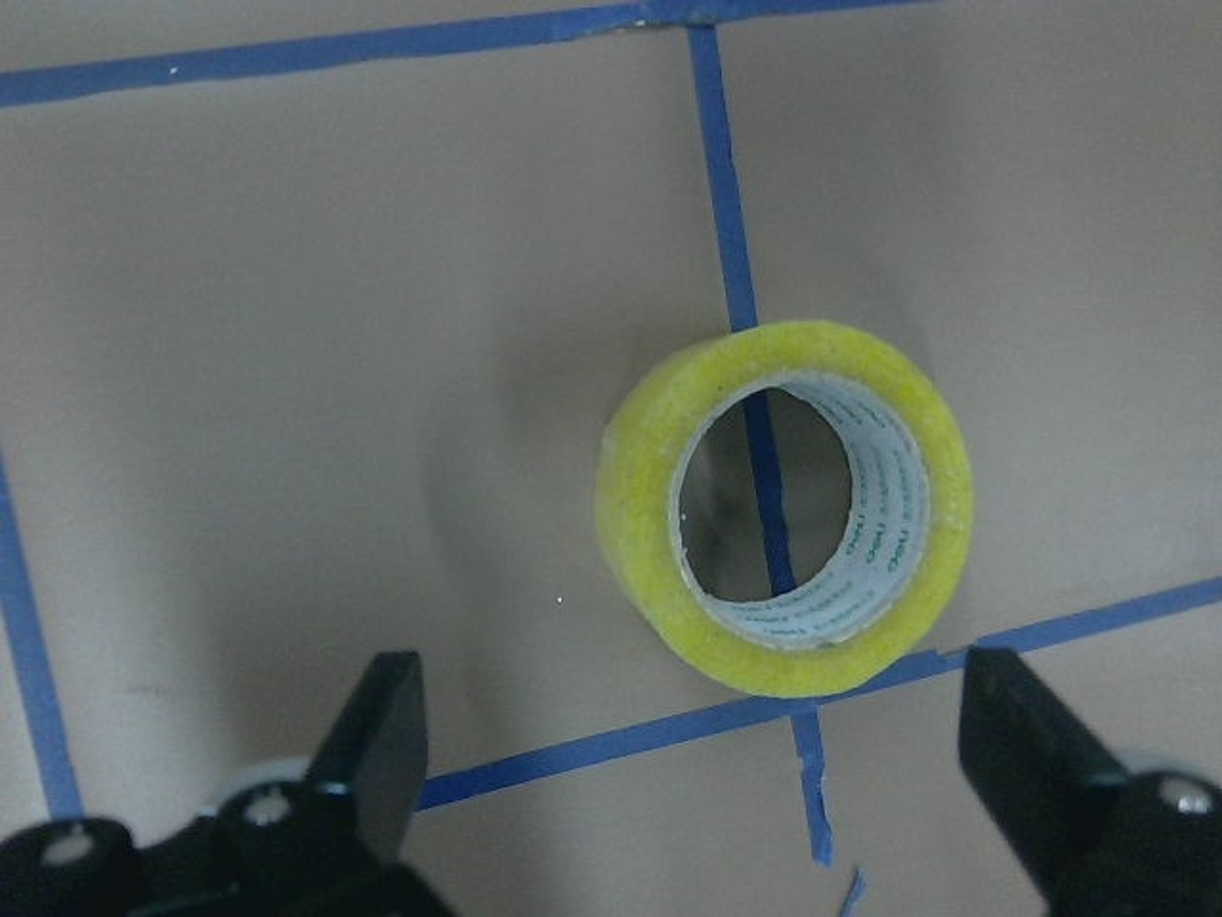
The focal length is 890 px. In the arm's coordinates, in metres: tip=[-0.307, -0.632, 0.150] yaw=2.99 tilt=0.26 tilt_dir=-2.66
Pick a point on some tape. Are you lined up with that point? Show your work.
Tape: pixel (808, 640)
Spot straight below the gripper: (581, 548)
Offset right in the picture ≈ 0.063 m
Offset up in the picture ≈ -0.025 m
Picture right, in the arm's axes = (cos(yaw), sin(yaw)) = (cos(2.99), sin(2.99)) = (-0.989, 0.151)
Picture up, in the arm's axes = (-sin(yaw), cos(yaw)) = (-0.151, -0.989)
Move = offset right × picture right + offset up × picture up = 0.063 × (-0.989, 0.151) + (-0.025) × (-0.151, -0.989) = (-0.059, 0.034) m
New position = tip + move = (-0.307, -0.632) + (-0.059, 0.034) = (-0.366, -0.598) m
Distance to move = √((-0.059)² + 0.034²) = 0.068 m
Lined up (within 0.02 m)? 0.068 ≥ 0.02, so no
